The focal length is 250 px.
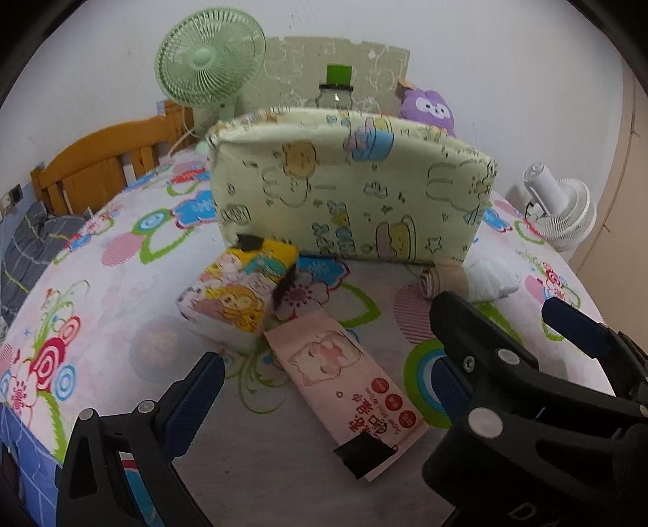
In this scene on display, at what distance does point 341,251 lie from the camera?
18.0 cm

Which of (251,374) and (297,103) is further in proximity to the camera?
(297,103)

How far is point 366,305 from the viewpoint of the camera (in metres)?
0.159

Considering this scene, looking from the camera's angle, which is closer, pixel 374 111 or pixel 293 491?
pixel 293 491

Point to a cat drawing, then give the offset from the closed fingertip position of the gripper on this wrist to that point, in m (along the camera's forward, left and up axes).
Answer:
(326, 358), offset (-0.011, 0.000, -0.002)

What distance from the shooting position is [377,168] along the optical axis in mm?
135

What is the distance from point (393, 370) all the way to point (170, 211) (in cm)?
27.9

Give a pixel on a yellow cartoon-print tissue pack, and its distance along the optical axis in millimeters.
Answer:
(239,291), 126 millimeters

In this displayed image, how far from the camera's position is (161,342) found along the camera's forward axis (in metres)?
0.125

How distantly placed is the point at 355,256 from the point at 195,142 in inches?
24.67

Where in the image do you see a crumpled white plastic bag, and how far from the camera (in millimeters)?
(490, 275), 168 millimeters

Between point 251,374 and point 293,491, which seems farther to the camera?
point 251,374

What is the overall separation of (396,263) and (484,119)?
68.1 cm

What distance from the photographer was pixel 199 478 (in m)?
0.076

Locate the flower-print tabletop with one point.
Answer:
(101, 283)

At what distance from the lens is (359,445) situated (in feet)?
0.287

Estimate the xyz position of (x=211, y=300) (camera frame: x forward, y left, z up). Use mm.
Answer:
(122, 61, -9)

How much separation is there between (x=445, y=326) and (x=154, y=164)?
81.0cm

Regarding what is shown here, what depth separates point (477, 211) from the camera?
15.1 centimetres

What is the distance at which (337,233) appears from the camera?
170mm

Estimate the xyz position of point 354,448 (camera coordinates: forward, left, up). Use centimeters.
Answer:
(8.6, -1.2, -6.8)
